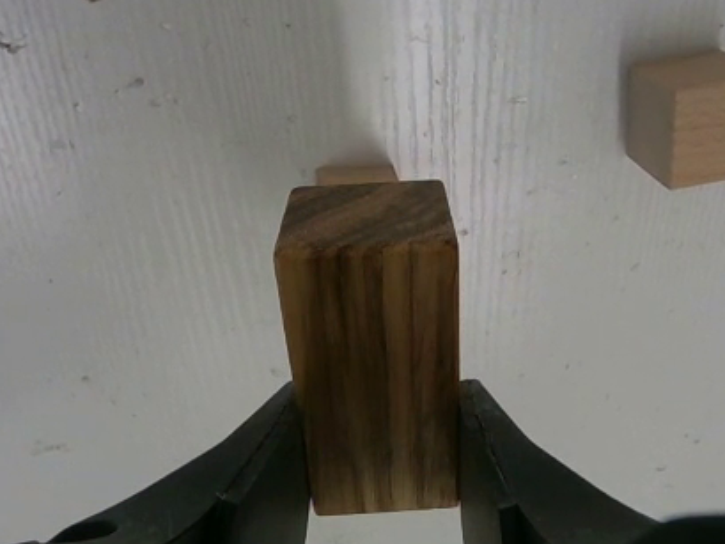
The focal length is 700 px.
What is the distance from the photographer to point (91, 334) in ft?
0.778

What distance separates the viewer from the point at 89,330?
236mm

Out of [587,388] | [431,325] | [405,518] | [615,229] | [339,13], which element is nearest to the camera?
[431,325]

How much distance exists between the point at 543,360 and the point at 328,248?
0.539ft

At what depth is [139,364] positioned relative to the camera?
0.244m

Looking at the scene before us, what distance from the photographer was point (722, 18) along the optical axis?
203mm

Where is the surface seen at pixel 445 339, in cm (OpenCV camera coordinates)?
(1.5, 1.2, 12.1)

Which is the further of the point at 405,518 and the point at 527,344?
the point at 405,518

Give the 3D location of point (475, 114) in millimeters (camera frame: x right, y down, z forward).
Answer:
(34, -47, 212)

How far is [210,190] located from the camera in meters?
0.217

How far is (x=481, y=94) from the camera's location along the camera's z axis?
0.687ft

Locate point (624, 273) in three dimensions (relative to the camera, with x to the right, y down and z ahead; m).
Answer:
(0.093, 0.001, 0.242)

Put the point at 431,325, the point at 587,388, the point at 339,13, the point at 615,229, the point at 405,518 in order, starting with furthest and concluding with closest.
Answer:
the point at 405,518 > the point at 587,388 > the point at 615,229 > the point at 339,13 > the point at 431,325

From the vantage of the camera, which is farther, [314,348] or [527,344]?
[527,344]

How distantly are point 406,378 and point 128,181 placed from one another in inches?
5.01

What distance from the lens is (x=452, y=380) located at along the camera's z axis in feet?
0.410

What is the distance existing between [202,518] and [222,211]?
0.153 meters

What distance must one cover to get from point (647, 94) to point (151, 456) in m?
0.210

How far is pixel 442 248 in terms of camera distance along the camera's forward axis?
11.4cm

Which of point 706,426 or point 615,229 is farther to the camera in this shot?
point 706,426

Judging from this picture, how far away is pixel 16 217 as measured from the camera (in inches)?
8.54

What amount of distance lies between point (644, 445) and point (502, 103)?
6.29 inches

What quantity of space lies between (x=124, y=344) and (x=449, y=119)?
130mm
